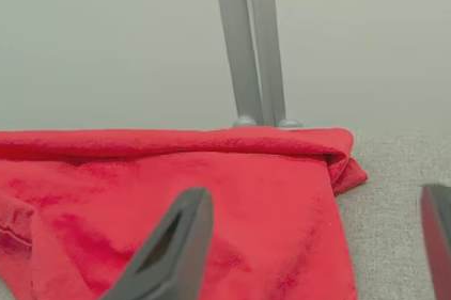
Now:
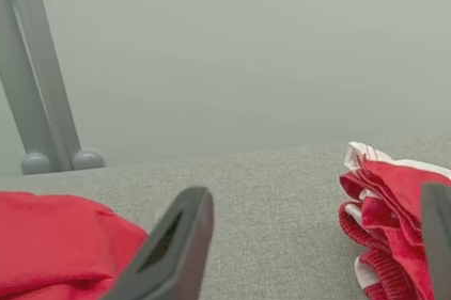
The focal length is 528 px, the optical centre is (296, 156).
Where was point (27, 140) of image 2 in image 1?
[240, 104]
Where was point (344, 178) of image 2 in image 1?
out of view
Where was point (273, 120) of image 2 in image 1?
out of view
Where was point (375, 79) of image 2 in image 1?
out of view
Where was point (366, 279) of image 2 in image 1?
out of view
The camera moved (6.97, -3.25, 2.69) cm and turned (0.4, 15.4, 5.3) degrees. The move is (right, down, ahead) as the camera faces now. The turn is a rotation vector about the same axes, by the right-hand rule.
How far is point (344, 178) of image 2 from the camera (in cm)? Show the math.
Match in image 1: out of view, so can't triangulate
Estimated depth ≈ 30.8 cm
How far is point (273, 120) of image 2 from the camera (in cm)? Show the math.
Match in image 1: out of view, so can't triangulate
Estimated depth ≈ 75.2 cm
